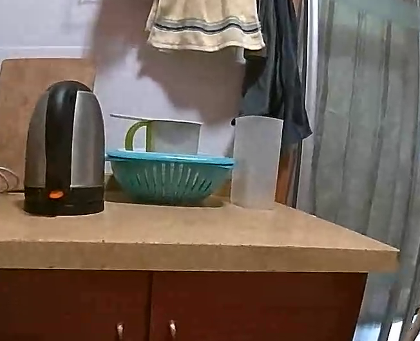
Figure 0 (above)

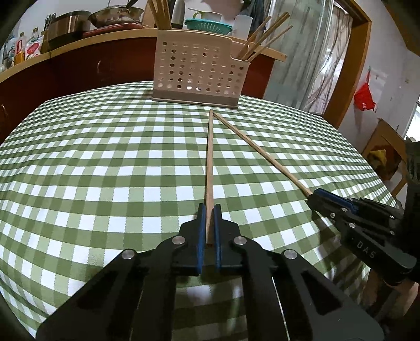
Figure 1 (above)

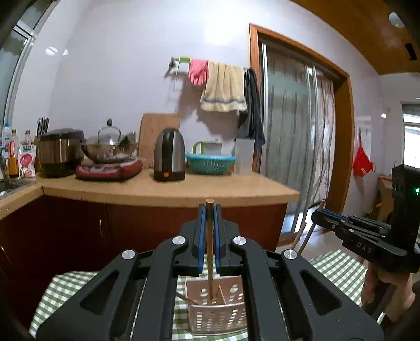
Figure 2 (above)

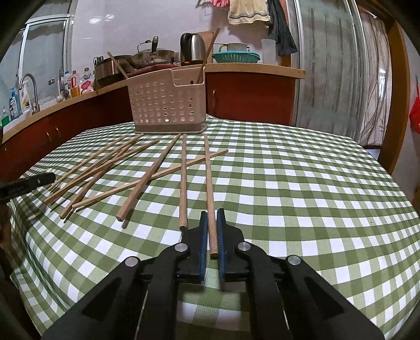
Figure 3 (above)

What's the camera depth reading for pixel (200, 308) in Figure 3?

It's about 7.3 cm away.

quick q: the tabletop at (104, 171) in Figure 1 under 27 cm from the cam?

Yes.

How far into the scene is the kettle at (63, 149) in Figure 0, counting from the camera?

The kettle at (63, 149) in Figure 0 sits about 60.3 cm away.

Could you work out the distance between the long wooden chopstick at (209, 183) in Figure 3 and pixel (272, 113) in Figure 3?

About 56.6 cm.

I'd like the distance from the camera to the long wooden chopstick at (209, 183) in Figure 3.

About 17.2 cm.

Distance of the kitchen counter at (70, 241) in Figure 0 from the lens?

Roughly 46.1 cm from the viewpoint.

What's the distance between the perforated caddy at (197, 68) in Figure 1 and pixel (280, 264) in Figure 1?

It's about 30.0 cm.

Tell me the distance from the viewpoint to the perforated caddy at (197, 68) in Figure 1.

Approximately 25.1 cm.

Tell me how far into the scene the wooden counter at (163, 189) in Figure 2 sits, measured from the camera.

The wooden counter at (163, 189) in Figure 2 sits about 57.3 cm away.

